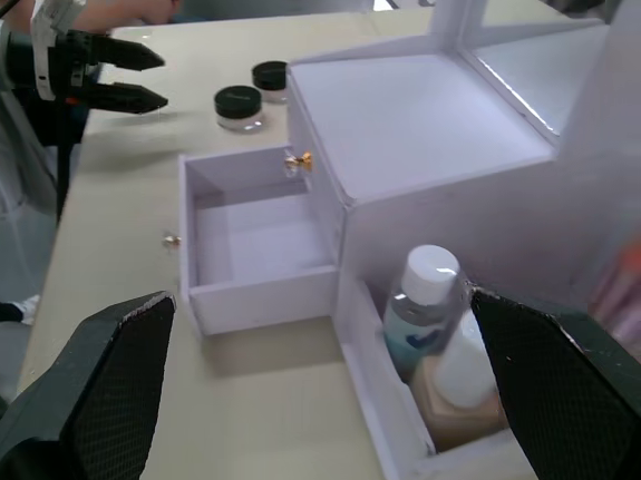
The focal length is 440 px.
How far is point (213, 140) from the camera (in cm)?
46.7
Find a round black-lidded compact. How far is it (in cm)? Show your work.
Location: (238, 103)
Endpoints: (215, 108), (261, 108)
Apparent span = 261 - 215 = 46 px
True span ~ 4.9 cm
Depth = focal length * true span / apparent span = 440 * 4.9 / 46 = 46.9 cm
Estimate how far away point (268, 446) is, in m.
0.259
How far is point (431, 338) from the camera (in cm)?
21.8
